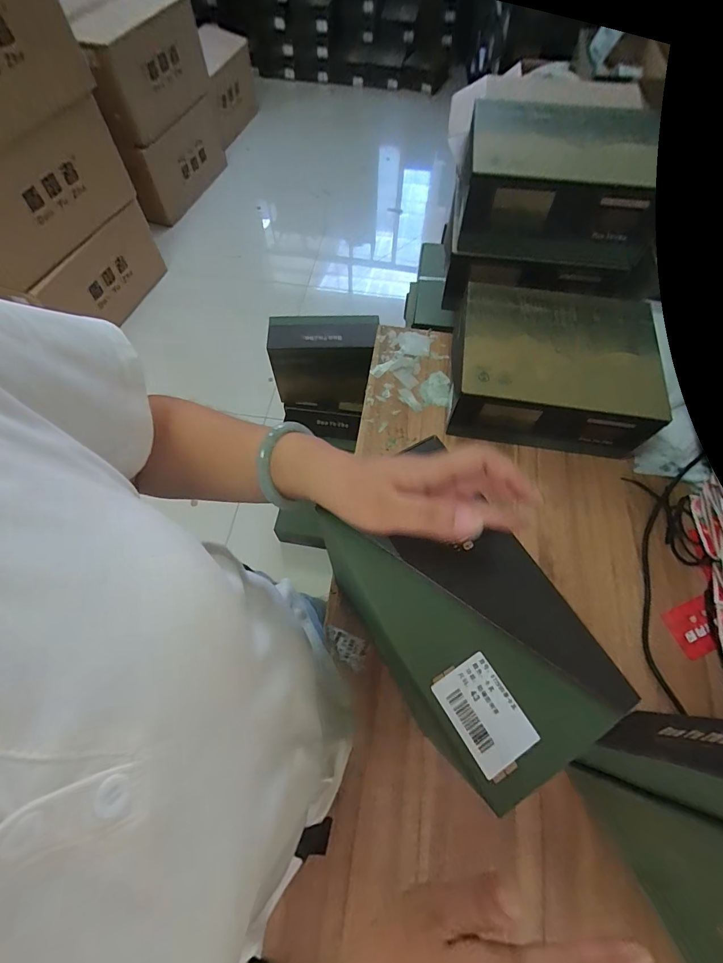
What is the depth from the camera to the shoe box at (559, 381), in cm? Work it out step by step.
Edge pixels: (450, 375), (664, 375)
Actual size across the view ≈ 39.1 cm
Apparent size = 664 - 450 = 214 px
Focal length ≈ 400 px
Distance = focal length · actual size / apparent size = 400 · 39.1 / 214 = 73.1 cm
